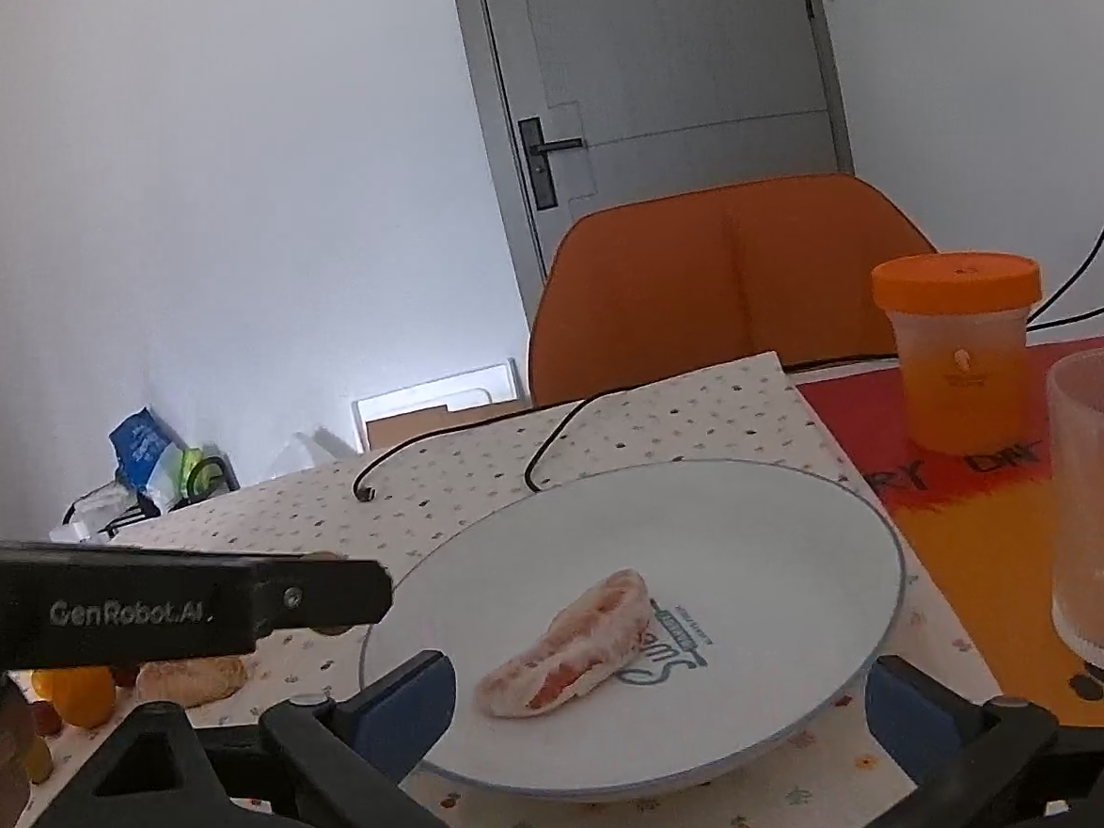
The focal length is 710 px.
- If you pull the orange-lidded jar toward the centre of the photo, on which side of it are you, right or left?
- Left.
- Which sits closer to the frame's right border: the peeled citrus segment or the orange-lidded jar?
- The orange-lidded jar.
